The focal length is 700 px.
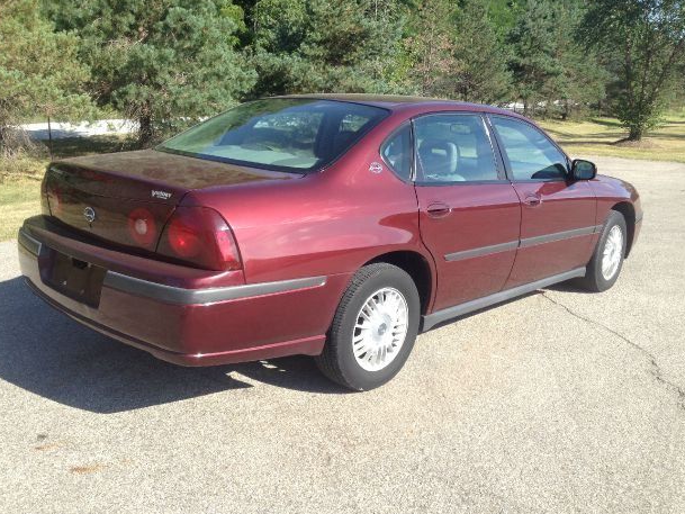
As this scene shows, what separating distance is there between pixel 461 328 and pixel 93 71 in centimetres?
1286

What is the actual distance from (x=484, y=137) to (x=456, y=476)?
2.40 m

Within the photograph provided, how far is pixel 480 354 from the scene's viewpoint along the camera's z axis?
14.6 ft

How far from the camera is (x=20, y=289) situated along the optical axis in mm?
5400

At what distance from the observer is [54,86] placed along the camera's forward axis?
39.0ft

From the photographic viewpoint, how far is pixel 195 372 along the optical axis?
156 inches

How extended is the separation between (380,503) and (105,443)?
129cm

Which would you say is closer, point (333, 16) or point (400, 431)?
point (400, 431)

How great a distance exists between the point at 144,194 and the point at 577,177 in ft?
11.0

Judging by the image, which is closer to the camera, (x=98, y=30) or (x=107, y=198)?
(x=107, y=198)

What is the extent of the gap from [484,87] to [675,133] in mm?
11213

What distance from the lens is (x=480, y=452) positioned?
325 centimetres

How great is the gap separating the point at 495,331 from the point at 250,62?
15.9m

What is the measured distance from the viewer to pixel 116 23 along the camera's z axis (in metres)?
15.5

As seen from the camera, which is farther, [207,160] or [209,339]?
[207,160]

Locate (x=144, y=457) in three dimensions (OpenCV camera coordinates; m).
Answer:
(-0.87, 0.88, 3.06)

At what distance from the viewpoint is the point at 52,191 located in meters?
3.87

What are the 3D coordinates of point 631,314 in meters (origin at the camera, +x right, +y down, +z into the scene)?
(2.29, 0.45, 5.48)

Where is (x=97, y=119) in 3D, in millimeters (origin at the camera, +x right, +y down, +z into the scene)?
(-4587, -2567, 13049)

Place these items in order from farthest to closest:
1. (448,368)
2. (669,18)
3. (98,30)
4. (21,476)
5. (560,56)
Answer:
(560,56) > (669,18) > (98,30) > (448,368) > (21,476)

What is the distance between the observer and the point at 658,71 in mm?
29032

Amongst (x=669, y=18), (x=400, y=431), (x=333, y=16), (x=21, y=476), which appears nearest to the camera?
(x=21, y=476)

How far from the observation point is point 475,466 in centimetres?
313
